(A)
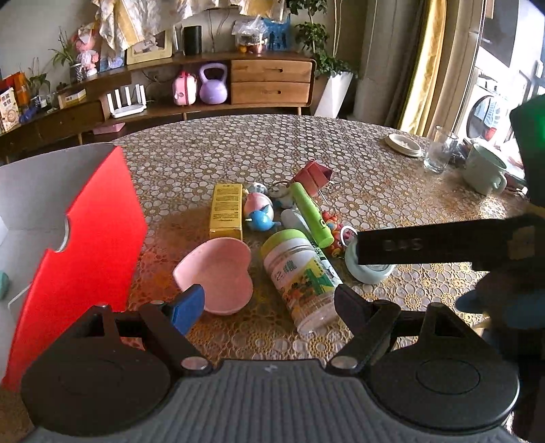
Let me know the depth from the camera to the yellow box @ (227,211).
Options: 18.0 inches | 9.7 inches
9.7 inches
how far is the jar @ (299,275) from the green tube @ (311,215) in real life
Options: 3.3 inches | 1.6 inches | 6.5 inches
3.3 inches
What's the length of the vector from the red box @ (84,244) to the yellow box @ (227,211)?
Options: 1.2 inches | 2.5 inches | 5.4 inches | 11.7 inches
5.4 inches
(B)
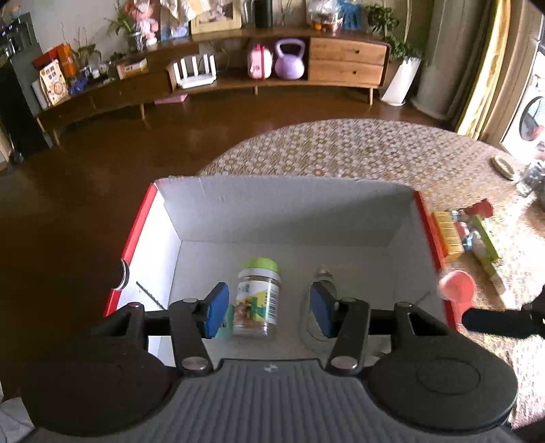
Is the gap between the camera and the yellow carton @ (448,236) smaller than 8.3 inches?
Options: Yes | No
No
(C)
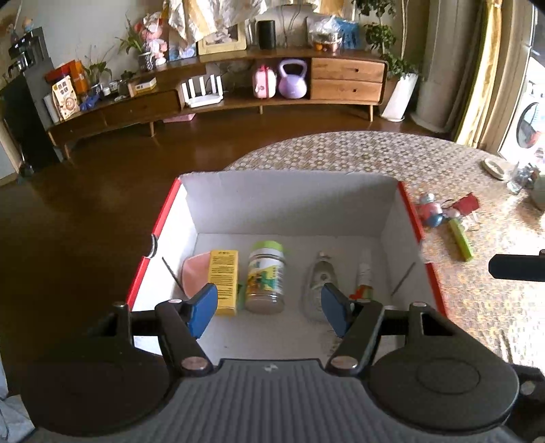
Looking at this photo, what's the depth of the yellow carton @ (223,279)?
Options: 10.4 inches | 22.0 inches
10.4 inches
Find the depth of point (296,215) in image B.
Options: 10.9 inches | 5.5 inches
10.9 inches
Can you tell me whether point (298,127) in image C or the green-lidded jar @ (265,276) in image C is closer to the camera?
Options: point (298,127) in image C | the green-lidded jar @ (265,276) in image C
the green-lidded jar @ (265,276) in image C
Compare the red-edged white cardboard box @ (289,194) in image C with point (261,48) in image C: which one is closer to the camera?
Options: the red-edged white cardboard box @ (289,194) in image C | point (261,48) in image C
the red-edged white cardboard box @ (289,194) in image C
